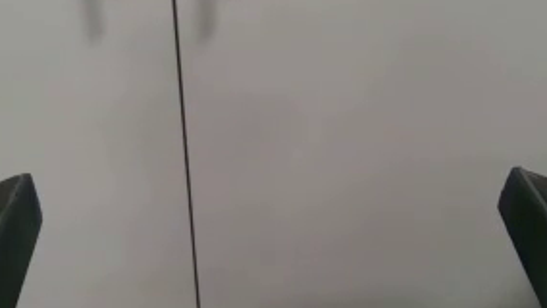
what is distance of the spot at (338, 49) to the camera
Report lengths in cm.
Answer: about 47.6 centimeters
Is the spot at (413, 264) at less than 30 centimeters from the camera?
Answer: nope
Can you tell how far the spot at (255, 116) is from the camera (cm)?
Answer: about 50.9 centimeters
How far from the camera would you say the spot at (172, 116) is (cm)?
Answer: about 50.3 centimeters
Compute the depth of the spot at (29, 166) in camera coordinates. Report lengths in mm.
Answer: about 523 millimeters
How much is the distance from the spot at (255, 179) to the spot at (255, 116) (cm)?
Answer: about 6.7 centimeters
